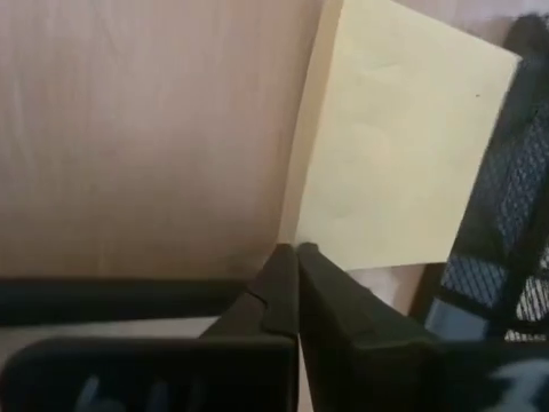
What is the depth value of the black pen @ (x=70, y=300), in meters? 0.080 m
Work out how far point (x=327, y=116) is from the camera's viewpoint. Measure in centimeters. 10.3 cm
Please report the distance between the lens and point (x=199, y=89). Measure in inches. 3.5 in
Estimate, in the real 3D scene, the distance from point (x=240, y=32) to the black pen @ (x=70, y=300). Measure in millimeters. 74 mm
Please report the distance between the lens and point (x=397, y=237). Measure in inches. 5.0 in
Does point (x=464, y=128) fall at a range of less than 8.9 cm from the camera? no
